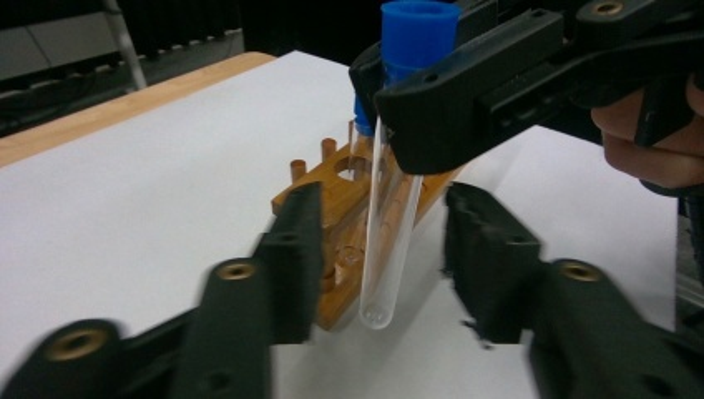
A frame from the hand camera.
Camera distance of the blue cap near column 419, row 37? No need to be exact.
It's about 8 cm away.
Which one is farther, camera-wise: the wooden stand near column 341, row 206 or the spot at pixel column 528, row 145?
That's the spot at pixel column 528, row 145.
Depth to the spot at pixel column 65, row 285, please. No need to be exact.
Close to 23 cm.
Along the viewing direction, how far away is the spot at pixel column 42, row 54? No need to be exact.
About 136 cm from the camera.
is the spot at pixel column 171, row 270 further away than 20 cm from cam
yes
